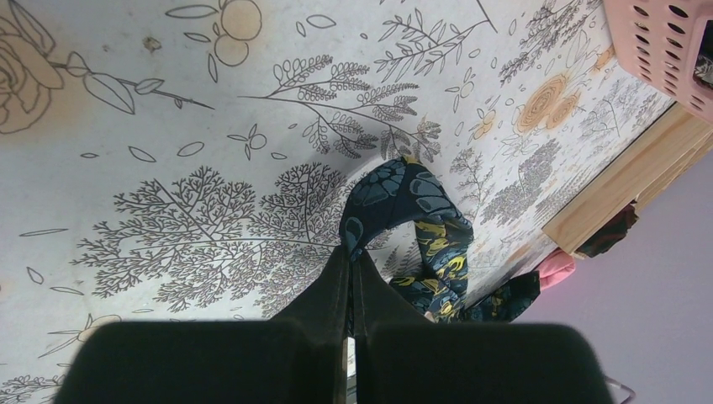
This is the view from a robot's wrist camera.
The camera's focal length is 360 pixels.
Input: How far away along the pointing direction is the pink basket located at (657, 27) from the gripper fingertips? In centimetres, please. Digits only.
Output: 7
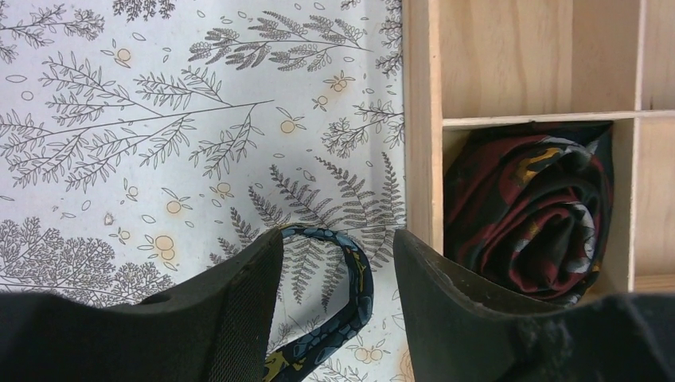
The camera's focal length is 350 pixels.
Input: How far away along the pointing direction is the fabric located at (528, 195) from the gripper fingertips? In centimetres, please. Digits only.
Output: 2
